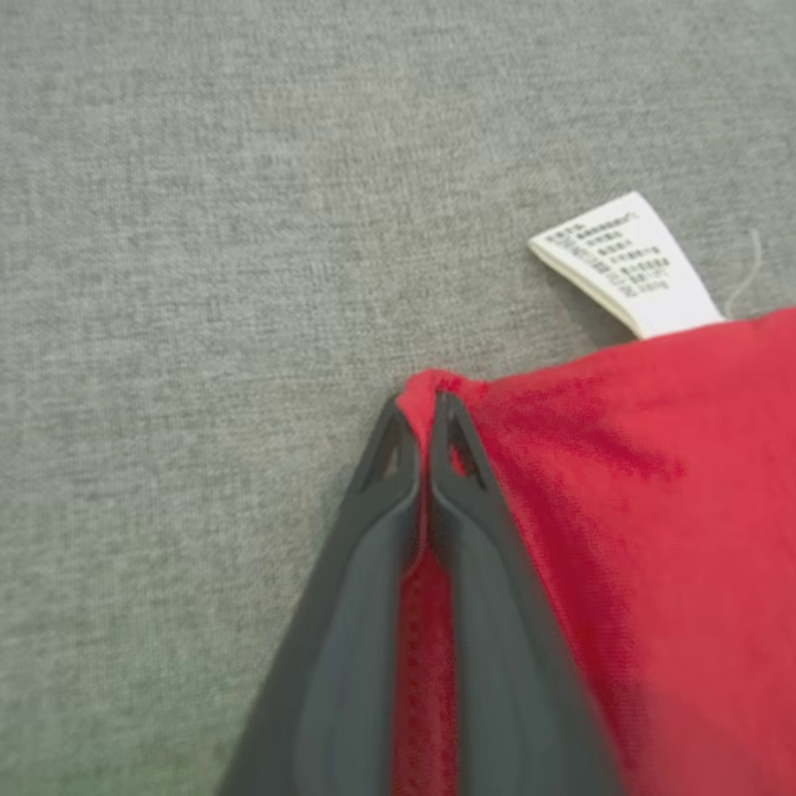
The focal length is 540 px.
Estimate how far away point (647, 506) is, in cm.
8.8
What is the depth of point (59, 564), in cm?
8.0
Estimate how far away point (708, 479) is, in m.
0.09
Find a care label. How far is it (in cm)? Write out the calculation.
Pixel: (629, 265)
Endpoints: (582, 213), (661, 334)
Span in pixels = sqrt((661 - 582)^2 + (334 - 213)^2) = 145 px
True span ≈ 2.7 cm
Distance from the camera = focal length * true span / span in pixels = 540 * 2.7 / 145 = 10.1 cm
